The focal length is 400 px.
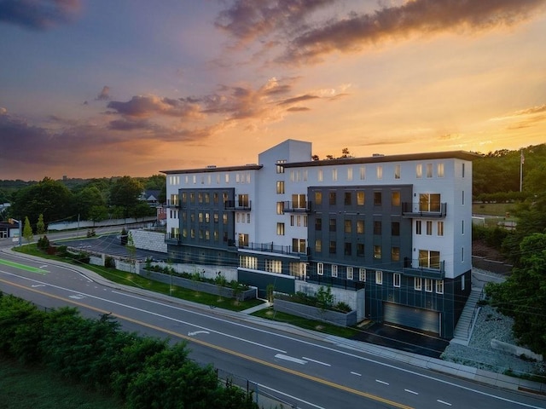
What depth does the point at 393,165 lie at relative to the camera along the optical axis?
3900 cm

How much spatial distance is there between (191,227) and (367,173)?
29293mm

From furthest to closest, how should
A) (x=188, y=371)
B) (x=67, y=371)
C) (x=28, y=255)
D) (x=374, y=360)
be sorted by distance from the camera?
1. (x=28, y=255)
2. (x=374, y=360)
3. (x=67, y=371)
4. (x=188, y=371)

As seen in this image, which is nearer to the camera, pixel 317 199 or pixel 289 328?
pixel 289 328

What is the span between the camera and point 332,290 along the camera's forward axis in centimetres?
4088

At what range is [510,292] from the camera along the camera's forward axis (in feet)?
91.4

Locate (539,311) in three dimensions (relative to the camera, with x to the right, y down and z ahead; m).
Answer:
(16.87, 6.77, 25.20)

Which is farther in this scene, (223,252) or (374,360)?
(223,252)

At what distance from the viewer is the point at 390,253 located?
3881cm

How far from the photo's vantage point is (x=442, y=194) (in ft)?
119

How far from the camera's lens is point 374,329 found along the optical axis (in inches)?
1480

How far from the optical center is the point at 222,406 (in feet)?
60.0

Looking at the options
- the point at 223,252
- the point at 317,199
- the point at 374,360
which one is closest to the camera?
the point at 374,360

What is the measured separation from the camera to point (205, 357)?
29141 millimetres

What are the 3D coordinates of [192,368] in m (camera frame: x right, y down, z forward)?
(-3.80, 7.74, 18.77)

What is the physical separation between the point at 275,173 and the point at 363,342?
23.3m

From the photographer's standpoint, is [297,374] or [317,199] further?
[317,199]

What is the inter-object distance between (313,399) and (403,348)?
1275 cm

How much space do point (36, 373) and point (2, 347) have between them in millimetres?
4309

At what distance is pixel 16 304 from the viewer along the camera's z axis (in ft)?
94.0

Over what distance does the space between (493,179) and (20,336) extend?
81.7m

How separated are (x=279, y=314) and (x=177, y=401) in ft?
78.2

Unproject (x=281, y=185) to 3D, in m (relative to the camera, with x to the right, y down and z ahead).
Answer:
(1.10, -2.37, 49.12)
